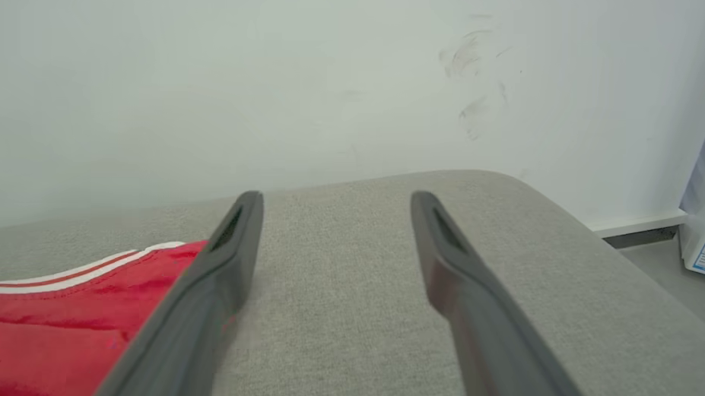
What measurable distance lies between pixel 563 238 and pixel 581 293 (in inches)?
3.05

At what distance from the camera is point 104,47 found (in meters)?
0.48

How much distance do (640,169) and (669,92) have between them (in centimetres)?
16.2

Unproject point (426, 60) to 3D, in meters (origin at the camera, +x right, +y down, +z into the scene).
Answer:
(0.116, -0.218, 0.582)

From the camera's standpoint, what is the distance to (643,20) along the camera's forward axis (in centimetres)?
62.0

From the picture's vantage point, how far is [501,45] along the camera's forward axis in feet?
1.95

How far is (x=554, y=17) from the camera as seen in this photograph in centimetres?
58.9

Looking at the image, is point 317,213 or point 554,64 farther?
point 554,64

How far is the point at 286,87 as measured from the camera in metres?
0.56

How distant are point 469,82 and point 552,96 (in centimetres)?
16.4

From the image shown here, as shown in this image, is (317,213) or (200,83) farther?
(200,83)

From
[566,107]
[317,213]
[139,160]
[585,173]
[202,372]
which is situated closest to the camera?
[202,372]

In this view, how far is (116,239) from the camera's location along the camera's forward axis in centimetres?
37.0

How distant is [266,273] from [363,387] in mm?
126

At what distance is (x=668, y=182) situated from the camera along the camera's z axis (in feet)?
2.67

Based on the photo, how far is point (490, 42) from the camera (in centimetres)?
58.9

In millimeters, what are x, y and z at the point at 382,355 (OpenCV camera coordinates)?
(20, 103, 248)
